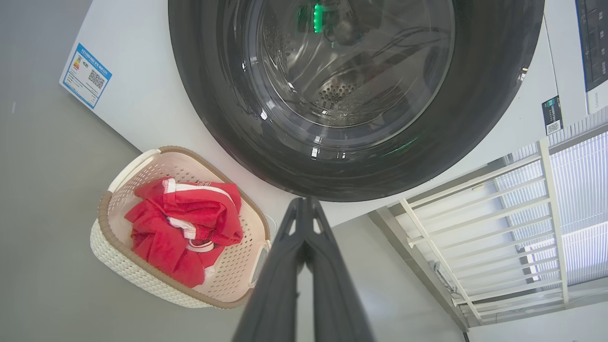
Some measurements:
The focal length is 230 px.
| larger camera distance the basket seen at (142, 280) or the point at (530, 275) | the point at (530, 275) |
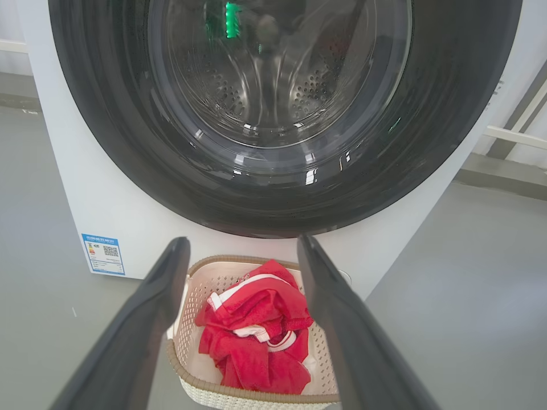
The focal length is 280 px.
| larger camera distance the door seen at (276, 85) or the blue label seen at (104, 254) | the blue label |
